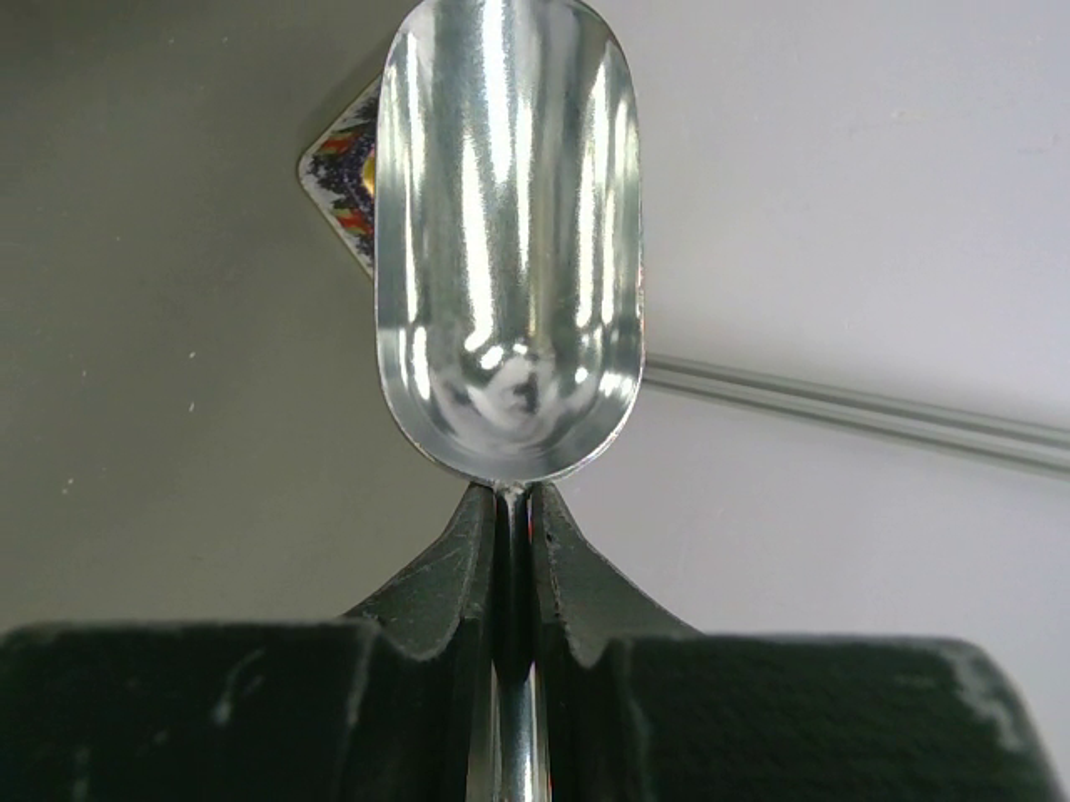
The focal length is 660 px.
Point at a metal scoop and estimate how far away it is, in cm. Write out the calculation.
Location: (510, 226)
Edges: (389, 401), (634, 396)
Size in the image = sqrt((634 - 389)**2 + (401 - 396)**2) = 245 px
Actual size ~ 4.6 cm
Depth = focal length * actual size / size in the image = 660 * 4.6 / 245 = 12.4 cm
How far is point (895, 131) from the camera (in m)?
0.443
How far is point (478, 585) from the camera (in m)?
0.089
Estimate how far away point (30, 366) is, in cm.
29.3
